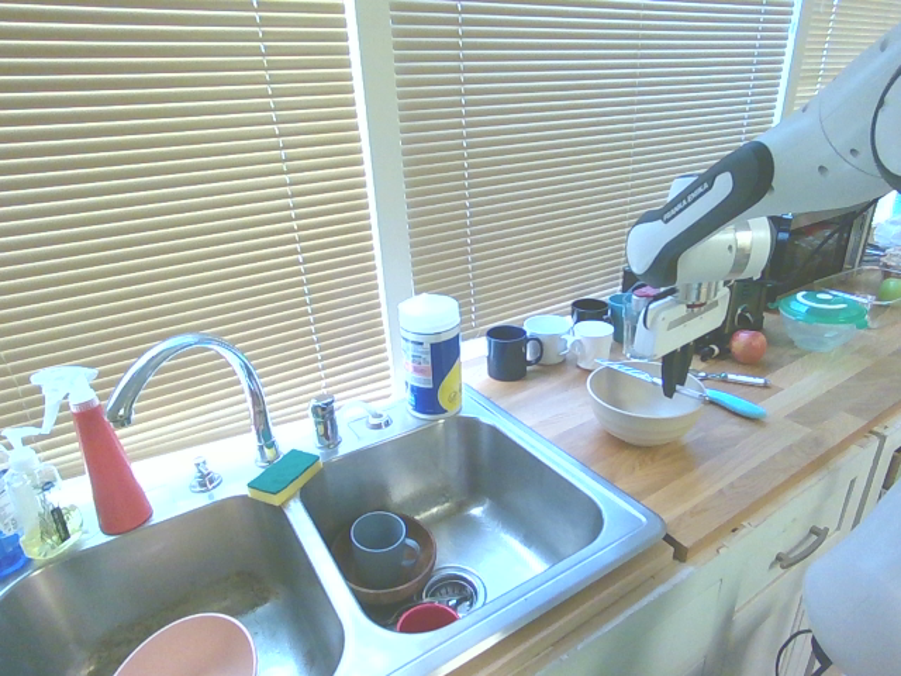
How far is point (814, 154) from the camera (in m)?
0.485
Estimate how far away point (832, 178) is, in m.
0.485
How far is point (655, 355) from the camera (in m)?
0.817
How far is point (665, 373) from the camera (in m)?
0.893
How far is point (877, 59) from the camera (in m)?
0.418
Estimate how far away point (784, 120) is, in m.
0.520
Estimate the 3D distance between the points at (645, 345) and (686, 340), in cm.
9.1
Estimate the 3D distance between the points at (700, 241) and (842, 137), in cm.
18.0
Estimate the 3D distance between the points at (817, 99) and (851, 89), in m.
0.047
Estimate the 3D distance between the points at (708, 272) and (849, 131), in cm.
26.1
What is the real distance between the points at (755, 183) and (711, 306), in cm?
38.6
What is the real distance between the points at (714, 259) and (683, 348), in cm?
23.6
